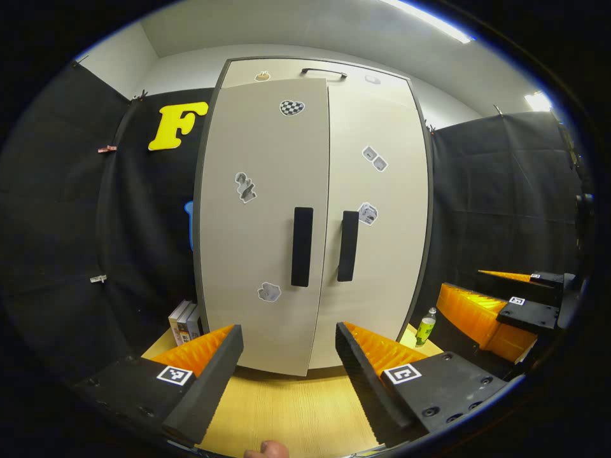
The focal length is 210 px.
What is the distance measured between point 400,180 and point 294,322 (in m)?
0.356

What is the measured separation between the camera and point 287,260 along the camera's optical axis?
0.324 m

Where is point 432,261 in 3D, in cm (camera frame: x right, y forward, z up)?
(78.1, 105.9, -22.1)

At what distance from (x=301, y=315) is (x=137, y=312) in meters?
1.012

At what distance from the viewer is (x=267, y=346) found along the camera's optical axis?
0.348 m

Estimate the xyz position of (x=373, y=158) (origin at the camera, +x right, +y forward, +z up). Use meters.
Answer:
(0.123, 0.331, 0.142)

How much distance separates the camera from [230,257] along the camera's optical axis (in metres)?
0.340

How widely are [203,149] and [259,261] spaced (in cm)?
27.2

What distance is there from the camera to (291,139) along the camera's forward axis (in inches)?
11.90

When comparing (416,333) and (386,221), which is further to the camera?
(416,333)

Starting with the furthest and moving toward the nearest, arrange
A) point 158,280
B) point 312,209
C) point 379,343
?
point 158,280 > point 312,209 > point 379,343

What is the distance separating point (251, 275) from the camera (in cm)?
33.6

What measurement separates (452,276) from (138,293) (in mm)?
1737

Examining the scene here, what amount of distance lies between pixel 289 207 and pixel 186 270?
799 mm

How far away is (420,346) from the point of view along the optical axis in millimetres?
599

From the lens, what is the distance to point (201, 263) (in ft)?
1.159

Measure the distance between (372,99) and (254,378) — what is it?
36.11 inches

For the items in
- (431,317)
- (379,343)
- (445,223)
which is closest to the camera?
(379,343)

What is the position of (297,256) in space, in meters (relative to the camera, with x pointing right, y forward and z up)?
(-0.012, 0.308, -0.047)

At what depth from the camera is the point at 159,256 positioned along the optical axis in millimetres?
787

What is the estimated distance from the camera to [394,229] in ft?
1.185

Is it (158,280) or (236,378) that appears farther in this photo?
(158,280)
